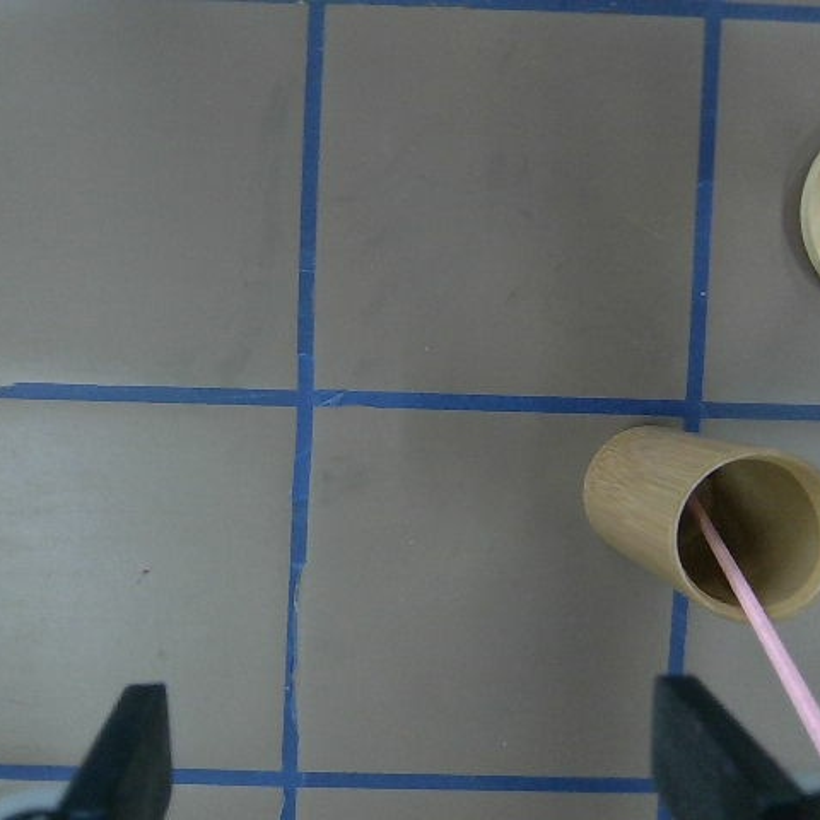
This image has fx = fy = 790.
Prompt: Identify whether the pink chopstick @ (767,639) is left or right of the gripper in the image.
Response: right

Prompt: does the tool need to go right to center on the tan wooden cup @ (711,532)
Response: Yes

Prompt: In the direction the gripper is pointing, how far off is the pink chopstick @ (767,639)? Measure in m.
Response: 0.184 m or so.

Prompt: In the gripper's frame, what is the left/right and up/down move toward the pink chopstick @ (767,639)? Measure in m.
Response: Go 0.173 m to the right and 0.064 m down.

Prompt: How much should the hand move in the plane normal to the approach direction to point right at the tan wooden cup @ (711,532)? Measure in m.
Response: The sideways and vertical offset from the gripper's axis to the tan wooden cup @ (711,532) is 0.173 m to the right and 0.031 m down.

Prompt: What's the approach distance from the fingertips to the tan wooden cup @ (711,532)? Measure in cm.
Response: Approximately 24.2 cm.

